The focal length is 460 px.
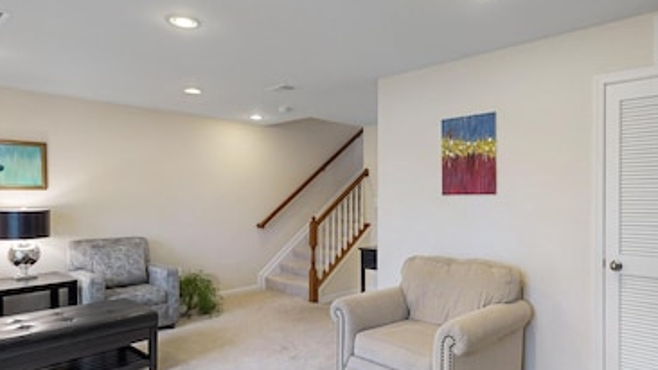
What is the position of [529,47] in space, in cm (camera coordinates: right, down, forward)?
(138, -94, 303)

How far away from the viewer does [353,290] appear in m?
6.23

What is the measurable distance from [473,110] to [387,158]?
901 mm

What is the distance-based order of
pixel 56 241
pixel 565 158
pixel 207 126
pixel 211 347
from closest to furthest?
pixel 565 158
pixel 211 347
pixel 56 241
pixel 207 126

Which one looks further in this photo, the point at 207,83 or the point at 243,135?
the point at 243,135

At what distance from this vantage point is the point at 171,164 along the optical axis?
18.7ft

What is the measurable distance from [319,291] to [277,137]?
2.35 meters

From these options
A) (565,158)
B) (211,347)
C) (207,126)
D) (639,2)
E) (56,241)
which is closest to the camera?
(639,2)

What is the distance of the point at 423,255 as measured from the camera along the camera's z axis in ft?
11.8

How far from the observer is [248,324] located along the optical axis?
15.8ft

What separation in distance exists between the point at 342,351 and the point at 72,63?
3.00 m

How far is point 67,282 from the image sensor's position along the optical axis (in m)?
4.39

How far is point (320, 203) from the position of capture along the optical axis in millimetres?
7246

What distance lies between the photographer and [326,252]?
6354 millimetres

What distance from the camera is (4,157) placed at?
4.58 meters

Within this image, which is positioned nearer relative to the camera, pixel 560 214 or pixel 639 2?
pixel 639 2

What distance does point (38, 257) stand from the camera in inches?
182

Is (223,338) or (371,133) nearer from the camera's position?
(223,338)

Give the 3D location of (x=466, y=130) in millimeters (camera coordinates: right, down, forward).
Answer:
(1049, -412, 3371)

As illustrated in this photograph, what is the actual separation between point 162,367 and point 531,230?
298 cm

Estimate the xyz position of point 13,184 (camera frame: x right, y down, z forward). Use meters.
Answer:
(-2.98, 0.00, 4.61)

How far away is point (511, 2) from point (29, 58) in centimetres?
343

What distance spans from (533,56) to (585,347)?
1941 mm
